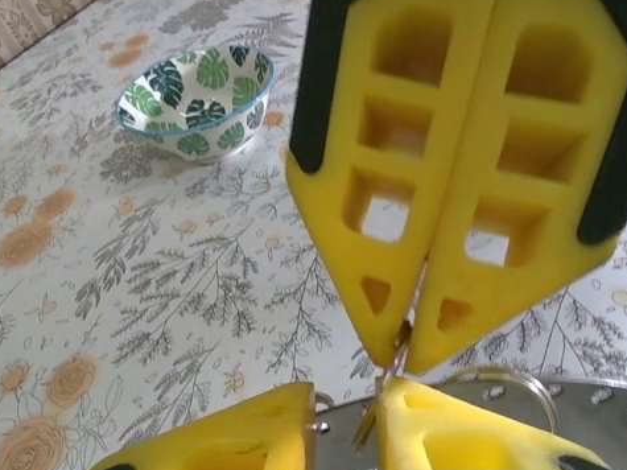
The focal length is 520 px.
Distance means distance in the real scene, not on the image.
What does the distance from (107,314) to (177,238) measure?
2.64 inches

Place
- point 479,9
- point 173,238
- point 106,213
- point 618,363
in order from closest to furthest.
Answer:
point 479,9
point 618,363
point 173,238
point 106,213

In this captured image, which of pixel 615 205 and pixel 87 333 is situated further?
pixel 87 333

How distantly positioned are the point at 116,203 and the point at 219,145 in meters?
0.10

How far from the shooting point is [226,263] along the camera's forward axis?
0.33 metres

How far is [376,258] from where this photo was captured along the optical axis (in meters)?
0.08

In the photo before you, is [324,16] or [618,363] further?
[618,363]

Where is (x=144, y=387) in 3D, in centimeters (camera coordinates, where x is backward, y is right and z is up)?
(-28.2, -9.0, -8.2)

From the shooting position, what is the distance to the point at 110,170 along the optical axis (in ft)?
1.41

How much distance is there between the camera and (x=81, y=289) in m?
0.34

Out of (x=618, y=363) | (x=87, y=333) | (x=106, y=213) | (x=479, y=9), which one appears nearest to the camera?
(x=479, y=9)

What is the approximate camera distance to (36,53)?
25.32 inches

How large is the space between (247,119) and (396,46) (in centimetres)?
30.0

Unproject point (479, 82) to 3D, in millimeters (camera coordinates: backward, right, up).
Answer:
(-71, 24, 22)

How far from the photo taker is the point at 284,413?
0.08 m

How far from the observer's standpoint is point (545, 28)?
0.07m

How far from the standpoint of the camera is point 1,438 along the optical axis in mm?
278

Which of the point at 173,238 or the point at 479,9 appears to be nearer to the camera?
the point at 479,9

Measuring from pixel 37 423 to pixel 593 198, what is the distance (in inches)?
11.77

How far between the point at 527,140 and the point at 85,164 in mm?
436

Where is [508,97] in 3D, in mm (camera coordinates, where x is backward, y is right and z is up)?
(-71, 28, 19)

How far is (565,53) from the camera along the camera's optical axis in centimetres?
7.0

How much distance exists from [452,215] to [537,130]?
1.7 centimetres
